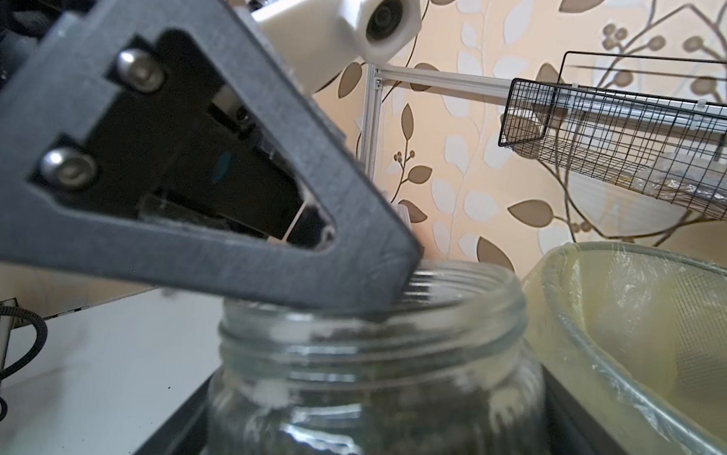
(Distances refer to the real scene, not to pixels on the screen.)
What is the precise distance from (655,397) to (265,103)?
223 millimetres

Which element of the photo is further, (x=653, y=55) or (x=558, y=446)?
(x=653, y=55)

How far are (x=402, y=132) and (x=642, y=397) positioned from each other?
2.454 ft

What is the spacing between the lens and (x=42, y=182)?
6.1cm

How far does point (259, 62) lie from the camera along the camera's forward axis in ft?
0.19

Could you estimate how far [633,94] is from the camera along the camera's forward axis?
0.43 meters

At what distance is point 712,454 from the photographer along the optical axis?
151 millimetres

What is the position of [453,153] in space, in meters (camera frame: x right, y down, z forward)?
(0.207, -0.161, 0.729)

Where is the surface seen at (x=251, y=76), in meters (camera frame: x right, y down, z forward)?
(-0.020, -0.025, 0.057)

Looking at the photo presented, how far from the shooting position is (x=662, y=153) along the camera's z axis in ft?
1.43

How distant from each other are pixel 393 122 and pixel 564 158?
1.450 ft

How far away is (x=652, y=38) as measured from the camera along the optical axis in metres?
0.43

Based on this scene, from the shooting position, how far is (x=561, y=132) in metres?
0.53

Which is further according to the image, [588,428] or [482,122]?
[482,122]

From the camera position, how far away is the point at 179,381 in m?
0.51

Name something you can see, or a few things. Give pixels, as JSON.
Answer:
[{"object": "open glass jar", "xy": [372, 397]}]

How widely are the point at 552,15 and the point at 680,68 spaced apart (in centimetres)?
20.4

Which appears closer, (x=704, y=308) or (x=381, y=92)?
(x=704, y=308)
